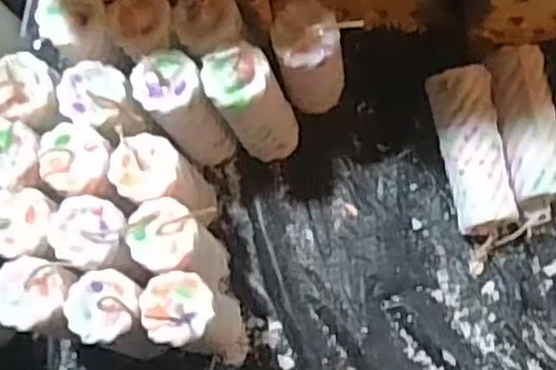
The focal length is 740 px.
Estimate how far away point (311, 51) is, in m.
0.60
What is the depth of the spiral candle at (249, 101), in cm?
61.4
